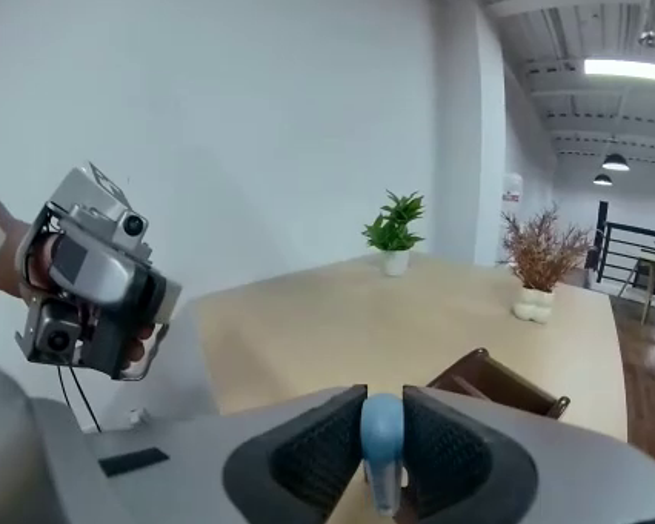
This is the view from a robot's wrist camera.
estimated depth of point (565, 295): 47 centimetres
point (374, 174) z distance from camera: 108 centimetres
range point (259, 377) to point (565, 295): 85 centimetres
